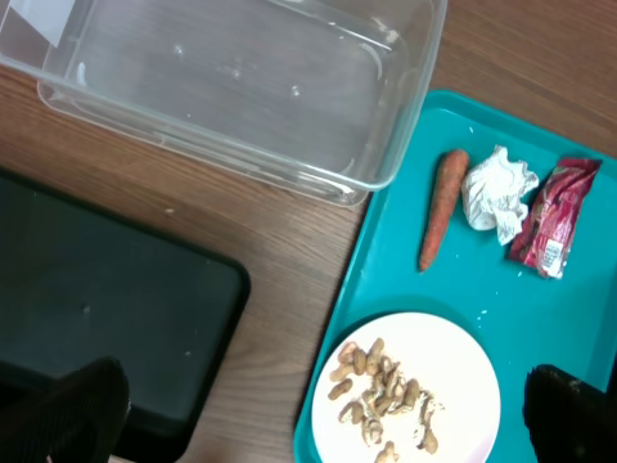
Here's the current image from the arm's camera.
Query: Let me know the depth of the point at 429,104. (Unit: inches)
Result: 16.8 in
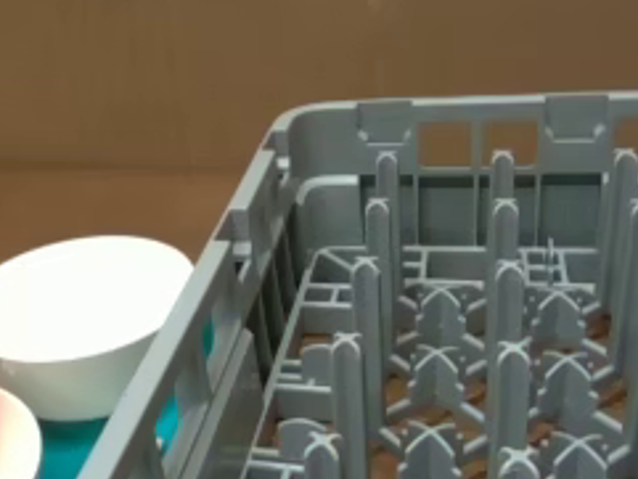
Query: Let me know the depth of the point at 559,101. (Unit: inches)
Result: 17.7 in
